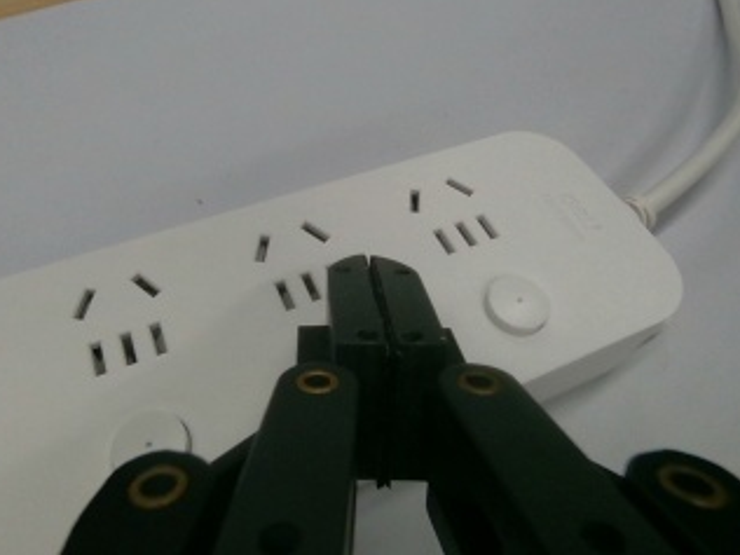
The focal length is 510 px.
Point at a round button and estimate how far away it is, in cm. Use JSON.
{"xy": [518, 303], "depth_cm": 11.6}
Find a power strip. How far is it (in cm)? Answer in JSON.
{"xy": [8, 385], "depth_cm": 10.3}
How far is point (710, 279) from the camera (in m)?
0.160
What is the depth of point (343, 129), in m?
0.193
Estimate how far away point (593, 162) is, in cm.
18.7
